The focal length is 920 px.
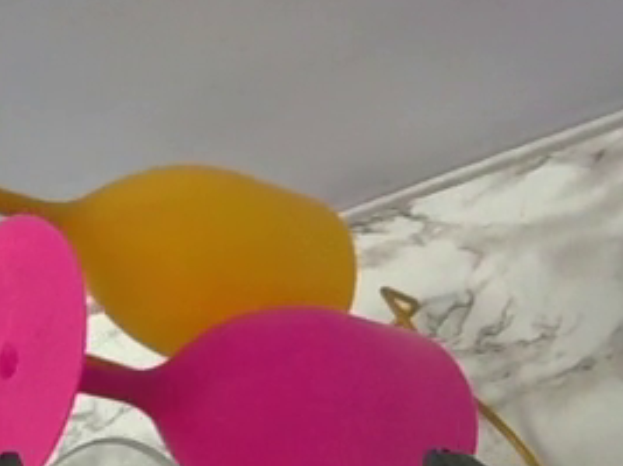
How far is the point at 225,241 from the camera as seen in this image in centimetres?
32.4

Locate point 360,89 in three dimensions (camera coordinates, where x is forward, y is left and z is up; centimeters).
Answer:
(51.2, -2.6, 7.6)

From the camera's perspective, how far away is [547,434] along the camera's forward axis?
484 millimetres

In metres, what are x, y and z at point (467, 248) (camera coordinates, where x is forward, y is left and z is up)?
(0.553, -0.092, -0.010)

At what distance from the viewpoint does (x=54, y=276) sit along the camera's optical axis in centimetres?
21.7

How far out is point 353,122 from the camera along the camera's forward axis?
54.0 cm

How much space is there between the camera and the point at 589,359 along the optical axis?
48.5 cm

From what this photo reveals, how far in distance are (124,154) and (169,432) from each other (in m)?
0.329

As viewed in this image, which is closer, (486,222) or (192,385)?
(192,385)

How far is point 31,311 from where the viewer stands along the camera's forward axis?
22.1 centimetres

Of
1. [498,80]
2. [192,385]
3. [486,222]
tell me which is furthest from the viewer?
[486,222]

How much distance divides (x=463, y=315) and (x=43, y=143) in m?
0.269

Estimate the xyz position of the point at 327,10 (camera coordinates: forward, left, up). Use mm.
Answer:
(455, -7, 105)

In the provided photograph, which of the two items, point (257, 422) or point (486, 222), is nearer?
point (257, 422)

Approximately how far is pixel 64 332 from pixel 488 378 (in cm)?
34.8

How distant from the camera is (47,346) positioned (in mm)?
213

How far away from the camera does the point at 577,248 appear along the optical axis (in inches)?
20.11

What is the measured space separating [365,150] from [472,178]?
0.067 metres

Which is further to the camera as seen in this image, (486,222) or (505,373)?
(486,222)

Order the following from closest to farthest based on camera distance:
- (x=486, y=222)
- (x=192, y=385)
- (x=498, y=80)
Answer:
(x=192, y=385) < (x=498, y=80) < (x=486, y=222)

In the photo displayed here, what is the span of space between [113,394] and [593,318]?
31.7 centimetres

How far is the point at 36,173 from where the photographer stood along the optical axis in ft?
1.905

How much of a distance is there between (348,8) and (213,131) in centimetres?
12.8
